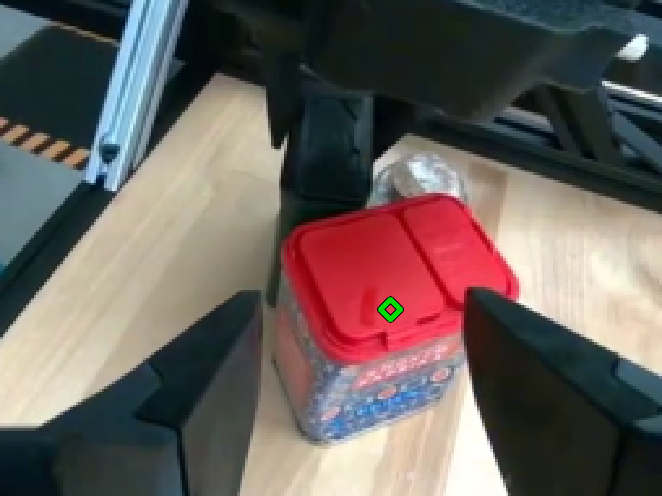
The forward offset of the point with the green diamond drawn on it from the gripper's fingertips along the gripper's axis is 4 centimeters.
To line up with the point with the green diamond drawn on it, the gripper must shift right.
